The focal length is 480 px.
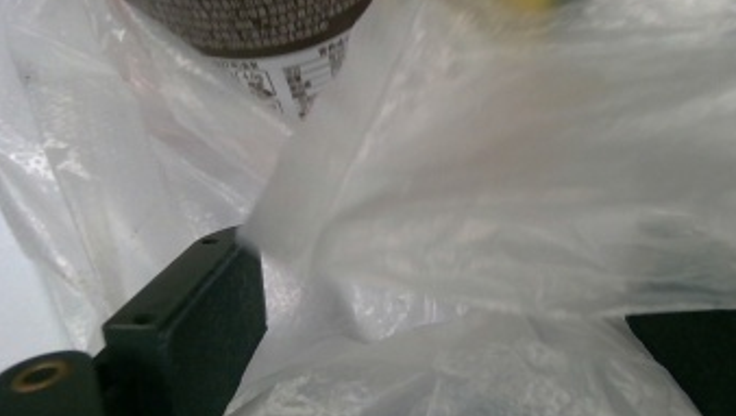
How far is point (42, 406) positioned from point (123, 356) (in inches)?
0.43

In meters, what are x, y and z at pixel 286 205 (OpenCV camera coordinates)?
(-0.025, -0.001, 0.150)

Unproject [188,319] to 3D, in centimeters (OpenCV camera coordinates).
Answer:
(-2.6, 1.6, 7.1)

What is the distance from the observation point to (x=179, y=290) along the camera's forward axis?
0.07 metres

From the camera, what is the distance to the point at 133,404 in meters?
0.07

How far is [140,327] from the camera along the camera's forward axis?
65mm

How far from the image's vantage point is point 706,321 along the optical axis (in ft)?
0.25

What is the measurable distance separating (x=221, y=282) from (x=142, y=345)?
0.02 metres

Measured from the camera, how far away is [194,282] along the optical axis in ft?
0.25

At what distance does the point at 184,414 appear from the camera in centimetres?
7.0

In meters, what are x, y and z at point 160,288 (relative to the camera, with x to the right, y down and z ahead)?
(-0.032, 0.013, 0.076)

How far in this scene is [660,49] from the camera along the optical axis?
0.17 m

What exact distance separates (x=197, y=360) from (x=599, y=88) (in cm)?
16.5

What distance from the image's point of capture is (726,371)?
7.4 centimetres

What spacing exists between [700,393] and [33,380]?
0.10m

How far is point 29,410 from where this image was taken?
5.6 cm
